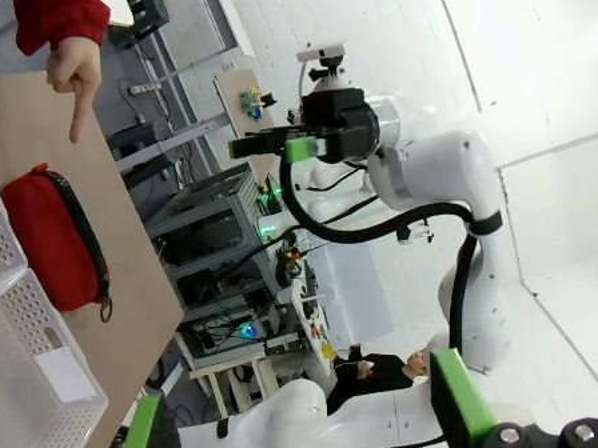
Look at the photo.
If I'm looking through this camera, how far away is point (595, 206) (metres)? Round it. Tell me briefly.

Roughly 3.9 metres.

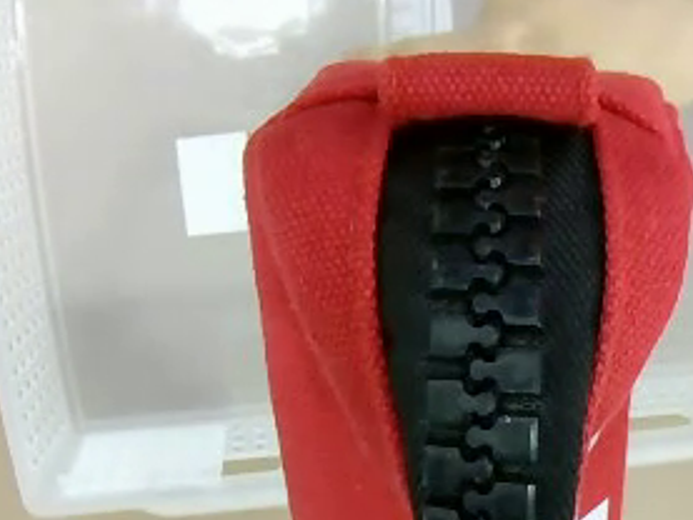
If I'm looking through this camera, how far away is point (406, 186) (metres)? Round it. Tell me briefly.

Roughly 0.1 metres.

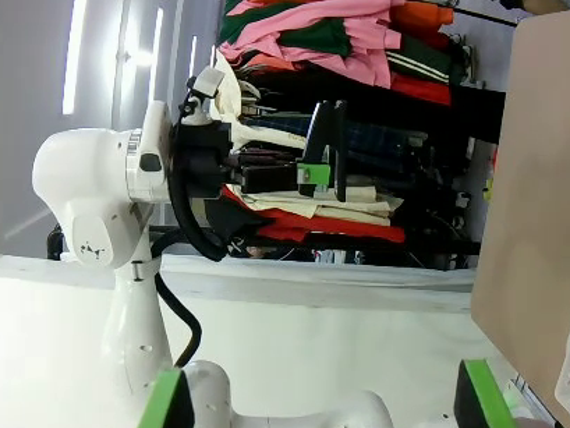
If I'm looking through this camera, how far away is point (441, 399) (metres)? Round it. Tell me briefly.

Roughly 2.0 metres.

